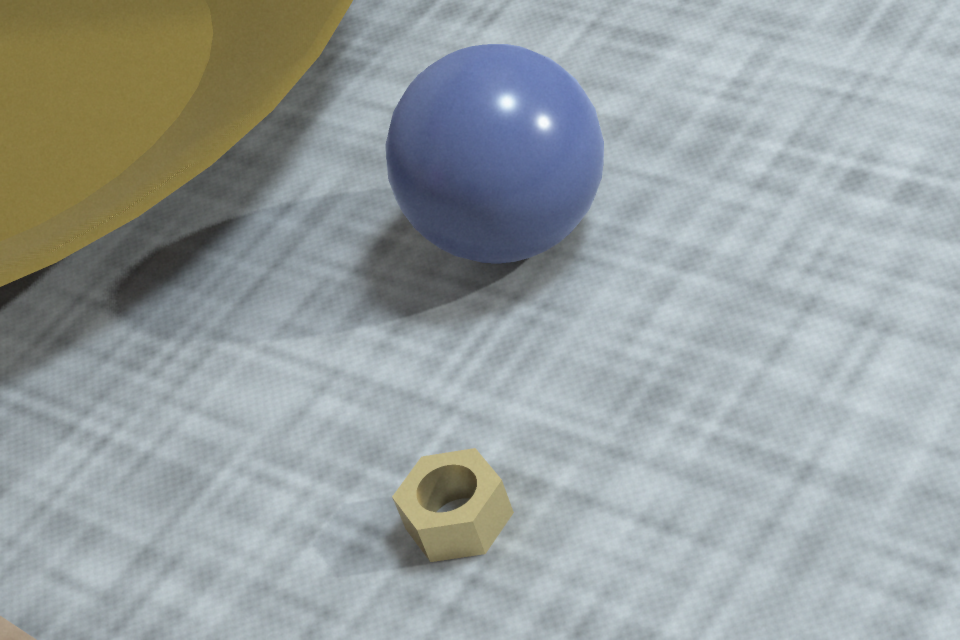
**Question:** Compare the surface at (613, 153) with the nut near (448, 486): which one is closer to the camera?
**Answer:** The nut near (448, 486).

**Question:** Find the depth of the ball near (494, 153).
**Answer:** 363 mm.

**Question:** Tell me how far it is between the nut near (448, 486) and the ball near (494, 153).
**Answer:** 59 mm.

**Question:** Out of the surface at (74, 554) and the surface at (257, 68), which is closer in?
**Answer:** The surface at (74, 554).

